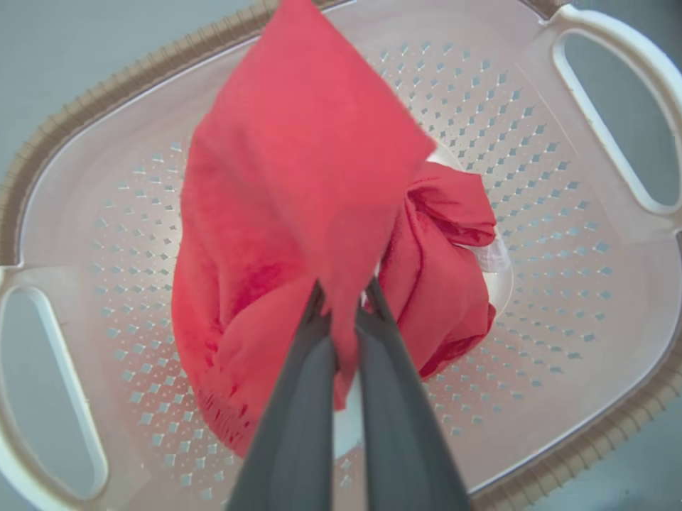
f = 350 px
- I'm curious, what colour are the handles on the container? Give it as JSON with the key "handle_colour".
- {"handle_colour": "white"}
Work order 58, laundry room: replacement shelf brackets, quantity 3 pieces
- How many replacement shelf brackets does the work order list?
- 3 pieces
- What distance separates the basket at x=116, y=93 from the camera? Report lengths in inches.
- 6.3 in
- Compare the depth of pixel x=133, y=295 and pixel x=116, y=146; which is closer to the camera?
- pixel x=116, y=146
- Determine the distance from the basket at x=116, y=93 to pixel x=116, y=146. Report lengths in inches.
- 1.2 in
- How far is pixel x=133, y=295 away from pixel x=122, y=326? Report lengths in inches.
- 0.9 in
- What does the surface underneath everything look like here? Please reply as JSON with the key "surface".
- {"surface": "plain grey"}
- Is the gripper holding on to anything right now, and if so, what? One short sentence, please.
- The gripper is pinching a piece of red fabric.
